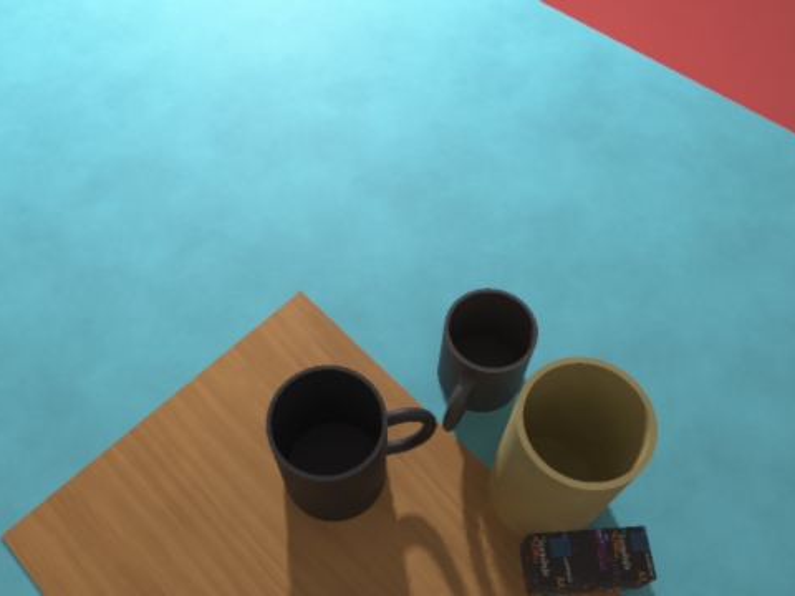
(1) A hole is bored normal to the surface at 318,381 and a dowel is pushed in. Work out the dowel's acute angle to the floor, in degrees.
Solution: 0
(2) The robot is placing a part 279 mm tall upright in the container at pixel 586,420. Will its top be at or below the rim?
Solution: no
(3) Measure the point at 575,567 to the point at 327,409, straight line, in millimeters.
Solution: 205
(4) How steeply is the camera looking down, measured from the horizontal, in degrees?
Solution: 62
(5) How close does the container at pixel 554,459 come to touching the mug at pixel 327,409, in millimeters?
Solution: 45
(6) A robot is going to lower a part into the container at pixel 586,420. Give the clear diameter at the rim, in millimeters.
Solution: 75
